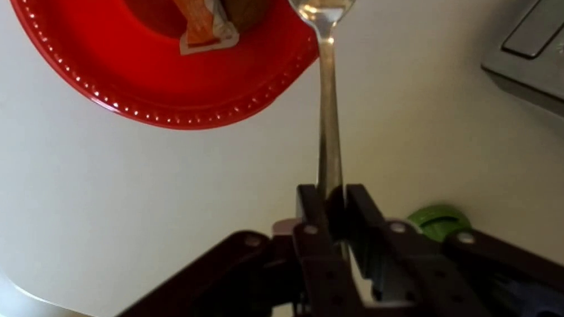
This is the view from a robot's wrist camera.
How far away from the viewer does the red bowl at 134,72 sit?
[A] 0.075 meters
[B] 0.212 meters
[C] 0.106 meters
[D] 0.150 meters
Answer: B
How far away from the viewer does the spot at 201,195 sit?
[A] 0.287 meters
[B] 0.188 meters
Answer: A
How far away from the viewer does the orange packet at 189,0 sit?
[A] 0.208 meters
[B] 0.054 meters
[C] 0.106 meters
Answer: A
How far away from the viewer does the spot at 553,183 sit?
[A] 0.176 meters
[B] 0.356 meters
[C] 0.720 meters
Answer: B
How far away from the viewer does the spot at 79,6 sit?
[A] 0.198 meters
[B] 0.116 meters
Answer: A
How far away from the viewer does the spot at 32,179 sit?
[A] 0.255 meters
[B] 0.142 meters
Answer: A
